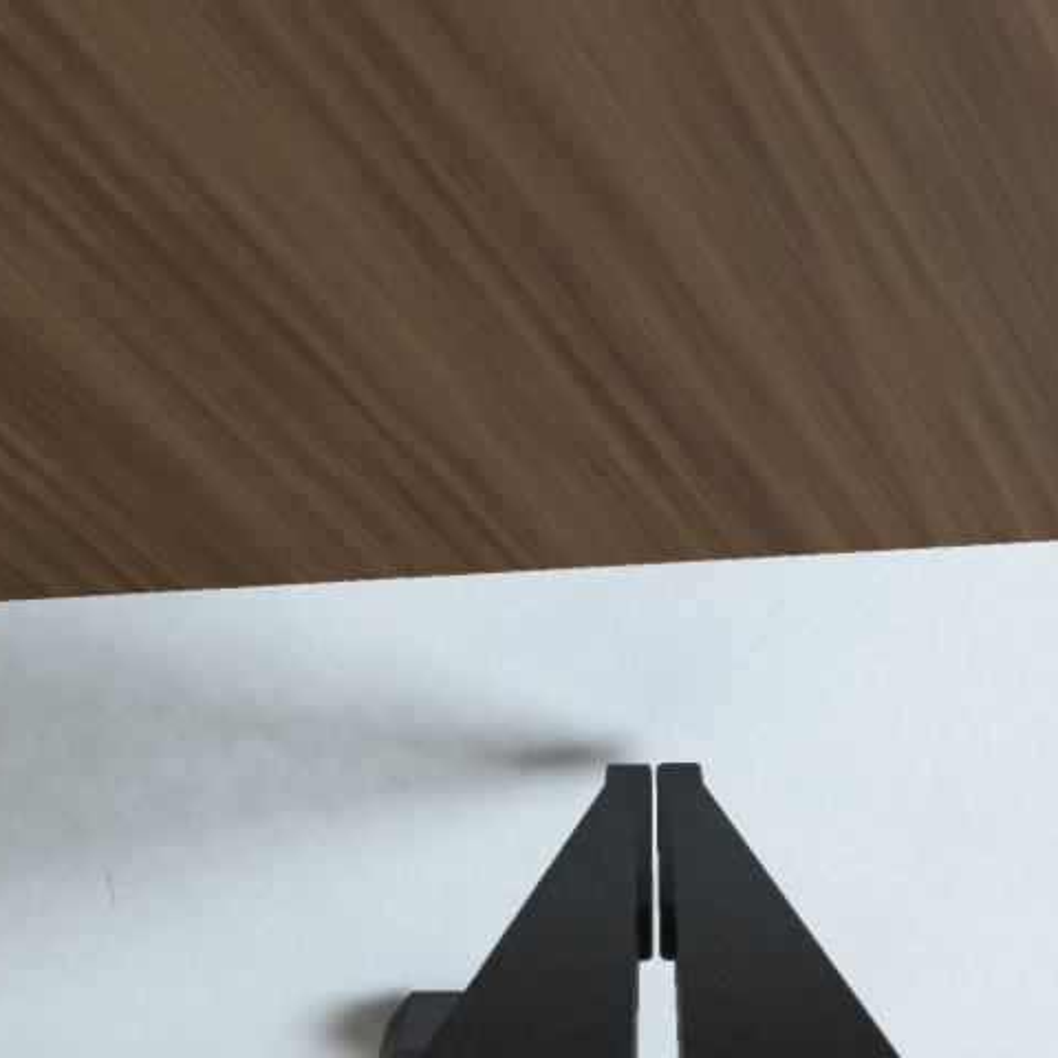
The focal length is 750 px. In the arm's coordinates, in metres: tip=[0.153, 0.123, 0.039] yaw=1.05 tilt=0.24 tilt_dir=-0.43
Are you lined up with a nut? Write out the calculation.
Nut: pixel (417, 1021)
Spot straight below the gripper: (652, 747)
Offset right in the image ≈ -0.056 m
Offset up in the image ≈ -0.074 m
Image right, in the arm's axes = (cos(yaw), sin(yaw)) = (cos(1.05), sin(1.05)) = (0.498, 0.867)
Image up, in the arm's axes = (-sin(yaw), cos(yaw)) = (-0.867, 0.498)
Move = offset right * image right + offset up * image up = -0.056 * (0.498, 0.867) + (-0.074) * (-0.867, 0.498) = (0.036, -0.085) m
Goal = tip + move = (0.153, 0.123) + (0.036, -0.085) = (0.189, 0.038) m
Distance to move = sqrt(0.036^2 + (-0.085)^2) = 0.092 m
Lined up (within 0.02 m)? 0.092 >= 0.02, so no
